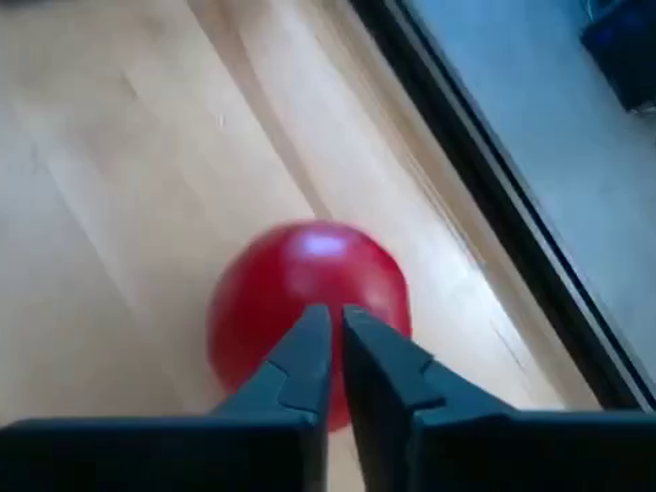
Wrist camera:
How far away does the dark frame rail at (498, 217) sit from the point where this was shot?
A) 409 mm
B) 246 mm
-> B
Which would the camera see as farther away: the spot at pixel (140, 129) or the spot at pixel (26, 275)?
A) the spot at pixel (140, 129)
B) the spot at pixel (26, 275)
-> A
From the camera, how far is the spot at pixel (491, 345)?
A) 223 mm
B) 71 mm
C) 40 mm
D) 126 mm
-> A
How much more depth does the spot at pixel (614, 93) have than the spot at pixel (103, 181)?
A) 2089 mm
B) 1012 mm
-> A
